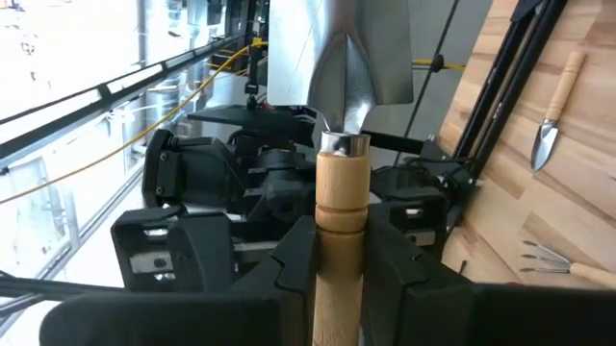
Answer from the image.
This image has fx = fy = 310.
From the viewpoint of this photo, the spot at <127, 99> is 245 centimetres away.
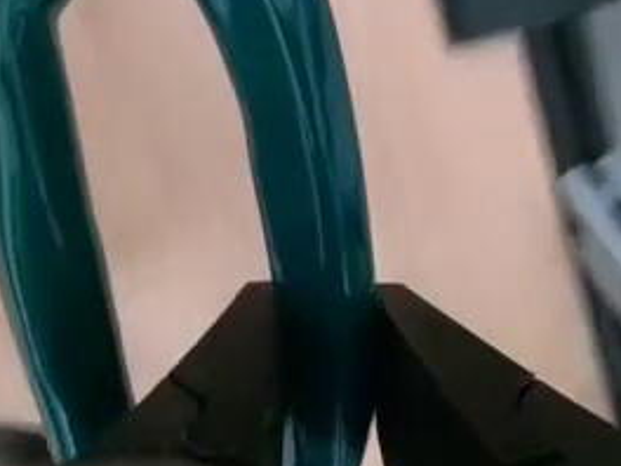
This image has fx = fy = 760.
From the viewpoint of this photo, the spot at <558, 10> is 21 centimetres away.
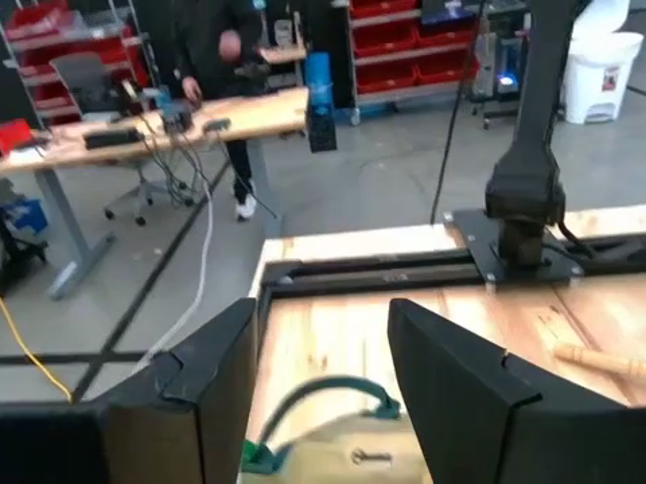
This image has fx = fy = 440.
From the viewpoint of this photo, the bag @ <353, 455> is 30 centimetres away.
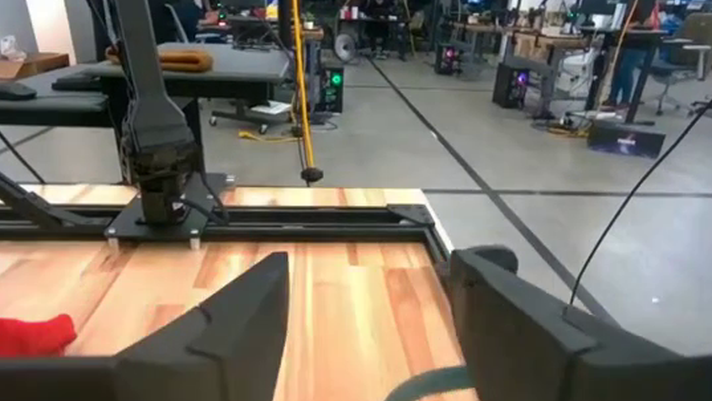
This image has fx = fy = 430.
From the viewpoint of this photo, the spot at <475, 178> is 311 centimetres away.
